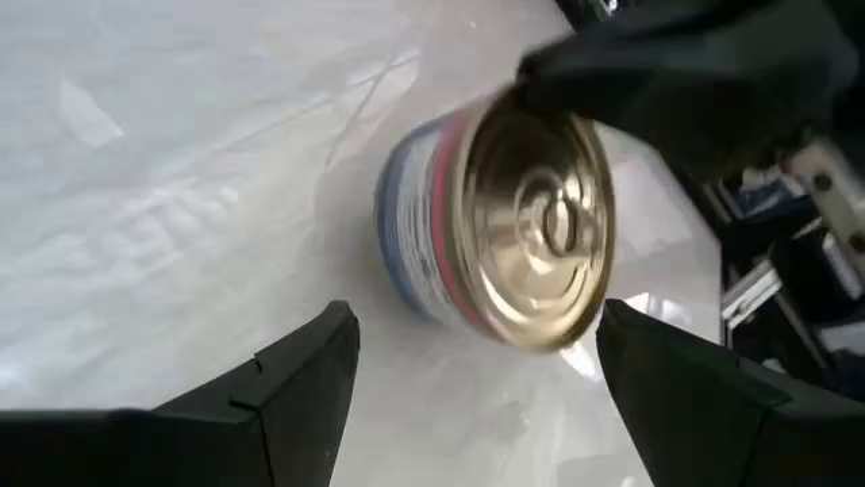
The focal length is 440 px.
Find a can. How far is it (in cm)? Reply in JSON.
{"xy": [496, 211], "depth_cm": 12.8}
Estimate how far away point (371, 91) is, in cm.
20.3
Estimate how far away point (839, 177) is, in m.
0.12
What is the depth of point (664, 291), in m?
0.33
